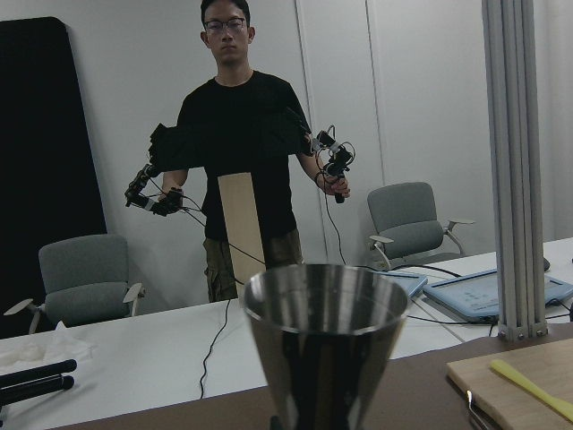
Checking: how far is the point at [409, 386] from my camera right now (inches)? Approximately 22.9 in.
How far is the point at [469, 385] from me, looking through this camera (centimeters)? About 53.3 cm from the camera.
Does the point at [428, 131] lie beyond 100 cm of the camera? yes
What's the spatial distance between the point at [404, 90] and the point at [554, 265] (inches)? ~63.8 in
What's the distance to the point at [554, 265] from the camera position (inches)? About 47.8 in from the camera.
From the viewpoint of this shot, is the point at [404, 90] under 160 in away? yes
